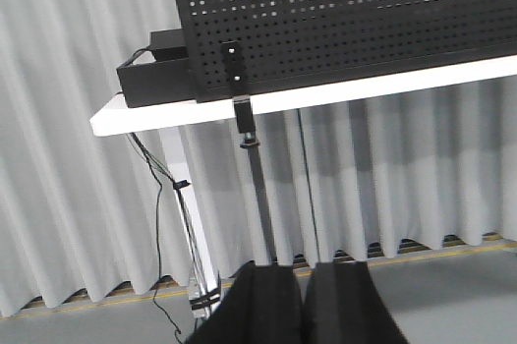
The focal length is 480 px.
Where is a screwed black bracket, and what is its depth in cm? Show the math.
Pixel: (230, 49)
Edges: (229, 41), (250, 146)
Apparent size = √((250 - 229)² + (146 - 41)²) = 107 px
True size ≈ 17.8 cm
Distance from the camera = focal length × true size / apparent size = 480 × 17.8 / 107 = 79.9 cm
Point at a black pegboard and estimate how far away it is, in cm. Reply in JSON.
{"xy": [305, 32], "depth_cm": 80.5}
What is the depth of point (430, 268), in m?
1.706
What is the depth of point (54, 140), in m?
1.577
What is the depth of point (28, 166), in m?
1.635
